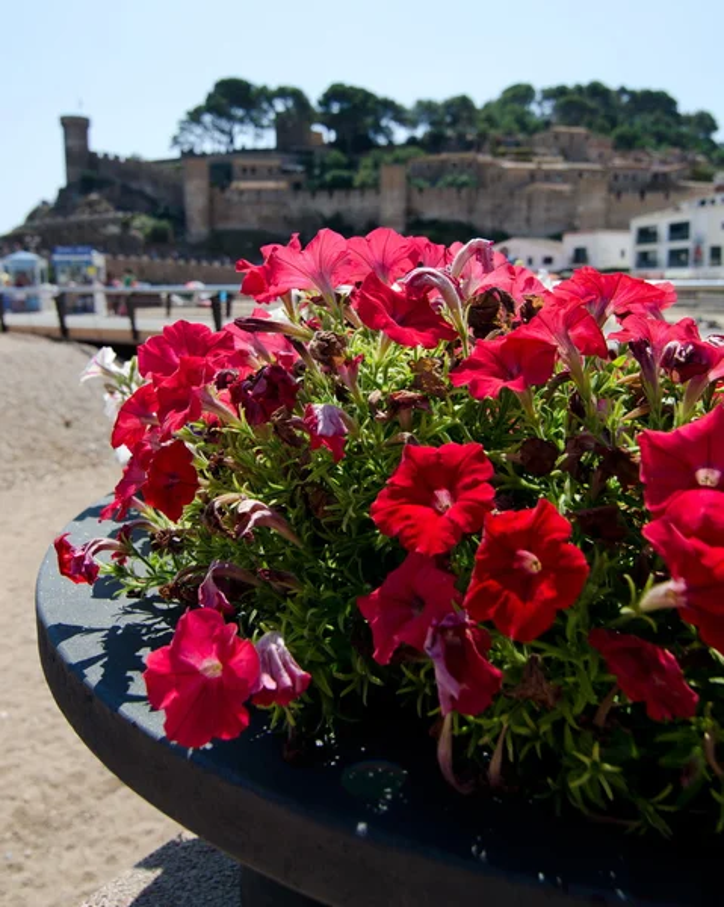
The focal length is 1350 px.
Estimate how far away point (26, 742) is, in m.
0.744
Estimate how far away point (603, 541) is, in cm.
68.7
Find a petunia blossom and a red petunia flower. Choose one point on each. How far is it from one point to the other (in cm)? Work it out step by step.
Petunia blossom: pixel (203, 679), depth ≈ 68.7 cm
Red petunia flower: pixel (525, 572), depth ≈ 68.5 cm
Gap across the image ≈ 17.2 cm
Depth gap = 68.7 − 68.5 = 0.2 cm
Distance = √(gap across the image² + depth gap²) = √(17.2² + 0.2²) = 17.2 cm
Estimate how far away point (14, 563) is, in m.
0.785
